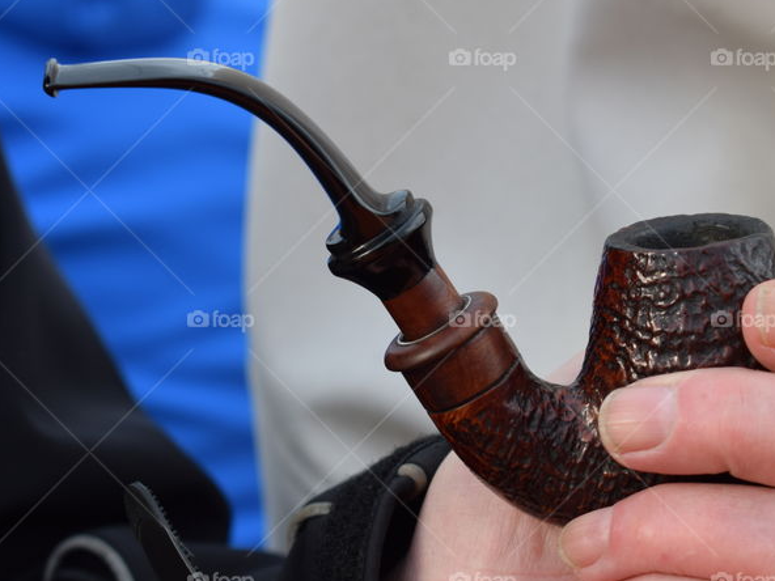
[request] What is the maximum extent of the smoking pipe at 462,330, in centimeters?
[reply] Probably 14.2 cm.
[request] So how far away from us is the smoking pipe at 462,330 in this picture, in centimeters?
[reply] 30.7 cm, roughly.
